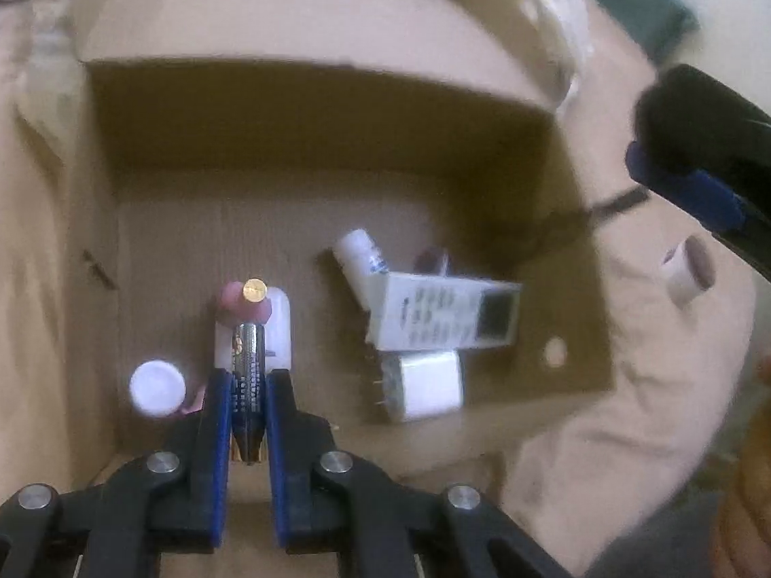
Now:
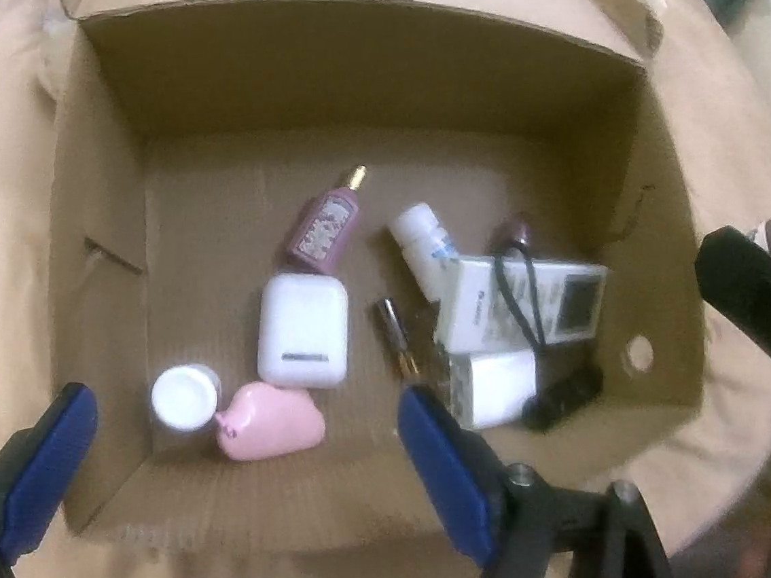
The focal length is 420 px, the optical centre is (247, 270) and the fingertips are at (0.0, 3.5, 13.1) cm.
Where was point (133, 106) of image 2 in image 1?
[115, 140]
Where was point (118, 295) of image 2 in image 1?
[99, 304]
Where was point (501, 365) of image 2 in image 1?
[427, 365]
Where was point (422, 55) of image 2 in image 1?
[362, 107]
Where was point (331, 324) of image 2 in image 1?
[277, 327]
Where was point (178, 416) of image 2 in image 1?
[153, 403]
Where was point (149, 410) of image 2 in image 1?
[123, 401]
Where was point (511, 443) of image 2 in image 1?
[439, 427]
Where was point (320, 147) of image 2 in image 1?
[270, 183]
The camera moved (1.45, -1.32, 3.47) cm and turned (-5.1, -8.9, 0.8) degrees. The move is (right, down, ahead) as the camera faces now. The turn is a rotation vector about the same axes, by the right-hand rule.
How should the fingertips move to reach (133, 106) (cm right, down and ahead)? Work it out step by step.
In image 1: (115, 140)
Lens distortion: significant, but it mostly cancels in the depth
Corrected for the turn = (115, 140) rotated by (5.1, 8.9, -0.8) degrees = (179, 105)
Shift in x = 179 − 133 = 46 px
Pixels from centre = 179 − 247 = -68 px
Depth = (focal length × move right − pixels from centre × move ahead) ÷ shift = (420 × 1.45 − (-68) × 3.47) ÷ 46 = (609 − (-235.96)) ÷ 46 = 844.96 ÷ 46 = 18.4 cm
Right of the camera ≈ -5.4 cm
Down from the camera ≈ -7.8 cm
From the fingertips = (right, down, depth) − fingertips = (-5.4, -7.8, 18.4) − (0.0, 3.5, 13.1) = (-5.4, -11.3, 5.3) cm
Between the fingers? no
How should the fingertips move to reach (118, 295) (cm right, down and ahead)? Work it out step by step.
In image 1: (99, 304)
Lens distortion: small
Corrected for the turn = (99, 304) rotated by (5.1, 8.9, -0.8) degrees = (170, 267)
Shift in x = 170 − 118 = 52 px
Pixels from centre = 170 − 247 = -77 px
Depth = (focal length × move right − pixels from centre × move ahead) ÷ shift = (420 × 1.45 − (-77) × 3.47) ÷ 52 = (609 − (-267.19)) ÷ 52 = 876.19 ÷ 52 = 16.8 cm
Right of the camera = (x − centre x) × depth ÷ focal length = (118 − 247) × 16.8 ÷ 420 = -5.2 cm
Down from the camera = (y − centre y) × depth ÷ focal length = (295 − 270) × 16.8 ÷ 420 = 1.0 cm
From the fingertips = (right, down, depth) − fingertips = (-5.2, 1.0, 16.8) − (0.0, 3.5, 13.1) = (-5.2, -2.5, 3.7) cm
Between the fingers? no
